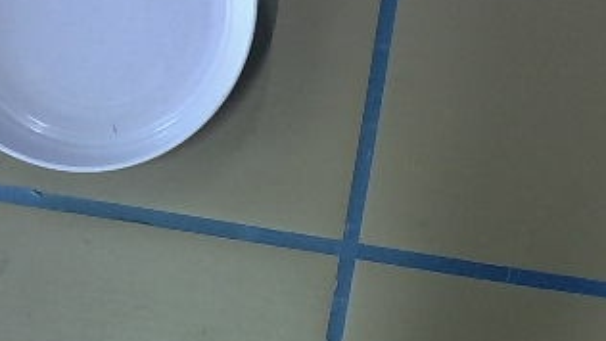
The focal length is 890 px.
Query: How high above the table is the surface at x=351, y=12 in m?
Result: About 0.000 metres.
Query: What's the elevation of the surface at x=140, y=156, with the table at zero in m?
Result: About 0.021 metres.
